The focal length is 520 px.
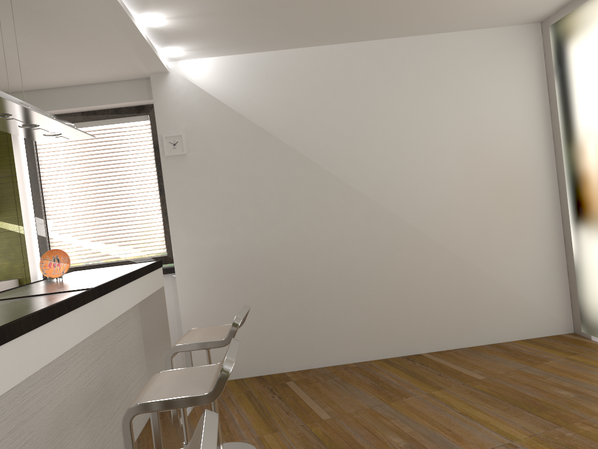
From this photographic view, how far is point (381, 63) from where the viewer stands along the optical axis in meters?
4.47

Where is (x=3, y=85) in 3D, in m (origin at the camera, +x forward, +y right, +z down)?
(4.18, -2.38, -1.12)

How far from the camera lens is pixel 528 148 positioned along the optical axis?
4.56 meters

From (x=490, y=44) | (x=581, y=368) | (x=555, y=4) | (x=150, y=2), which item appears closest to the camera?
(x=150, y=2)

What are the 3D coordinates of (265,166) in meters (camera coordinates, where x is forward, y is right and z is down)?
(4.44, -0.29, -0.49)

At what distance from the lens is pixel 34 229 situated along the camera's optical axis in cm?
464

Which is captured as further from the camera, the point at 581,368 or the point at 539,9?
the point at 539,9

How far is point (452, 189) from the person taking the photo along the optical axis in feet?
14.9

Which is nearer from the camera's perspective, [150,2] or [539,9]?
[150,2]

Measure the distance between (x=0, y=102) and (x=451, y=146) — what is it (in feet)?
11.4

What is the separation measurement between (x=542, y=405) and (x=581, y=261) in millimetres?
1637

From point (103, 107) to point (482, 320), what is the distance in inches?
151

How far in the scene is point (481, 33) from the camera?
14.8 ft

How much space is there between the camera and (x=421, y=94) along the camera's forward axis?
4495 mm

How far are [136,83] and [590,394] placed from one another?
4.15 meters

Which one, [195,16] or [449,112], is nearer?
[195,16]

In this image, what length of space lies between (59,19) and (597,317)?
4.46 m

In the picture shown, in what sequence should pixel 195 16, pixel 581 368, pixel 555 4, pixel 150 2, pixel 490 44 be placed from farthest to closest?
pixel 490 44 > pixel 555 4 > pixel 581 368 > pixel 195 16 > pixel 150 2

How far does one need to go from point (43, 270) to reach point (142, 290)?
601 millimetres

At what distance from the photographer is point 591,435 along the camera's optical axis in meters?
2.75

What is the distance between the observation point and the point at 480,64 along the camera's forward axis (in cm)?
452

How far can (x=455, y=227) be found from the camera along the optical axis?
4536mm

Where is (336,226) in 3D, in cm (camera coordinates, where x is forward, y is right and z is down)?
(448, 33, 2)
